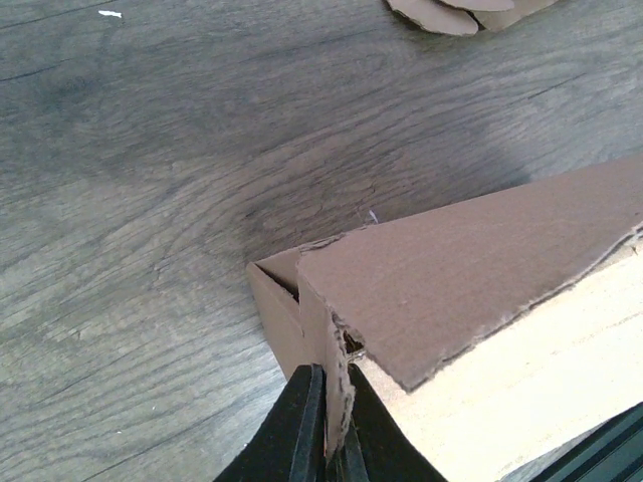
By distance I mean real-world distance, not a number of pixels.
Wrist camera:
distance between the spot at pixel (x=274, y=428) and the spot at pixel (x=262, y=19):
30.9 centimetres
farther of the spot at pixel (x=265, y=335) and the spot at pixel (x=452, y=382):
the spot at pixel (x=265, y=335)
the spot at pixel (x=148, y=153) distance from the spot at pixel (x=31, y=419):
18.4 centimetres
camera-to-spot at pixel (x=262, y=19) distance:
29.5 centimetres
